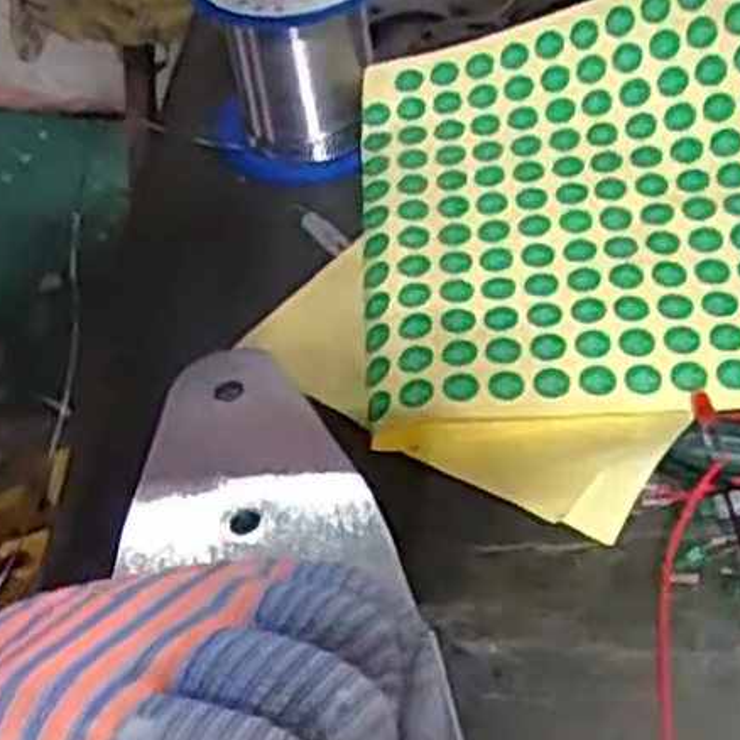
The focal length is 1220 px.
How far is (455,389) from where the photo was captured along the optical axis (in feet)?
1.067

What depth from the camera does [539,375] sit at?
1.060 feet

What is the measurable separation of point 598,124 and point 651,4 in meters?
0.042

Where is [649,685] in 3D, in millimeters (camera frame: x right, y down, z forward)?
(65, 73, 280)

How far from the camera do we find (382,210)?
38.1 centimetres

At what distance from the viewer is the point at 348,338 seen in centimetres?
37.3

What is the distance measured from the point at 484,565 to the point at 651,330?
0.080m

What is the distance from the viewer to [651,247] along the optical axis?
34.8cm

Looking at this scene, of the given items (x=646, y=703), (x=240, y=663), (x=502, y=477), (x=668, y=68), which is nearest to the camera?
(x=240, y=663)

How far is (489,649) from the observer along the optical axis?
0.289 metres

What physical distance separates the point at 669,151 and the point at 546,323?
0.079m

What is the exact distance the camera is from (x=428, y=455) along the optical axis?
325 mm

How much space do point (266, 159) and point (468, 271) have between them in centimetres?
11.6

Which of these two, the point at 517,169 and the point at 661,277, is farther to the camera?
the point at 517,169

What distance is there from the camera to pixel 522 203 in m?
0.370

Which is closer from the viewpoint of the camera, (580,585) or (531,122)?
(580,585)

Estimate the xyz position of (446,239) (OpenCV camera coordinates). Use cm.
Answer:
(2.3, -3.9, 36.5)

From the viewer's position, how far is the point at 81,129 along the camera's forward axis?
2.019 m

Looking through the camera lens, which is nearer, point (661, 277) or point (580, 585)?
point (580, 585)

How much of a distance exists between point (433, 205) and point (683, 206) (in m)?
0.075

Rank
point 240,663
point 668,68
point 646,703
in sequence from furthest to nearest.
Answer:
point 668,68, point 646,703, point 240,663

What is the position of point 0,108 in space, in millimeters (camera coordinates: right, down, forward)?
(-618, -438, 2077)

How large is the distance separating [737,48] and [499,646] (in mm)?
200
